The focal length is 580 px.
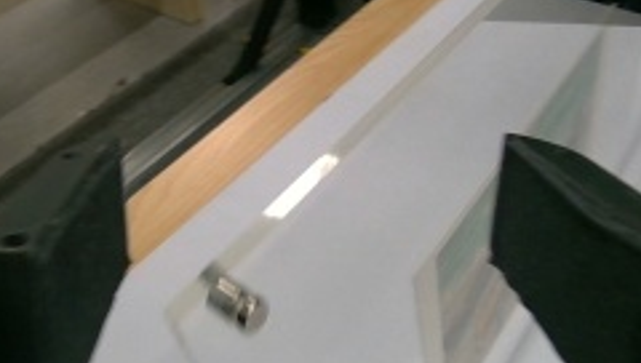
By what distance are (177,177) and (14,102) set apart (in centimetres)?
126.8

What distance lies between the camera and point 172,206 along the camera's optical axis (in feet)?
1.532

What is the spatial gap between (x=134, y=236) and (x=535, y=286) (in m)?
0.395

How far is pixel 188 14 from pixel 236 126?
4.314 ft

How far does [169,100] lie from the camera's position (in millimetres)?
1546

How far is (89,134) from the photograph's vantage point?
1437mm

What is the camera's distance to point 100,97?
150.6 centimetres

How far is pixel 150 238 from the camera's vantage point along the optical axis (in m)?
0.443

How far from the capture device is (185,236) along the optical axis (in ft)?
1.387

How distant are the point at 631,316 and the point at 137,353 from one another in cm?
33.9

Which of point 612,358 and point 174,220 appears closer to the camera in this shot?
point 612,358

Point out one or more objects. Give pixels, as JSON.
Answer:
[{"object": "plate", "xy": [380, 262]}, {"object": "metal standoff", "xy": [236, 302]}]

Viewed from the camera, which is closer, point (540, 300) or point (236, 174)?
point (540, 300)

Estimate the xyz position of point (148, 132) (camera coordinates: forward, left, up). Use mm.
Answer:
(1460, 447, 127)

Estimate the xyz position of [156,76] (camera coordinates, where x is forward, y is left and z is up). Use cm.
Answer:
(158.9, 46.7, 29.9)

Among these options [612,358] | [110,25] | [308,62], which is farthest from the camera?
[110,25]

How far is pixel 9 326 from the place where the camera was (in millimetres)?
67

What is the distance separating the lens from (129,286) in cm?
39.5
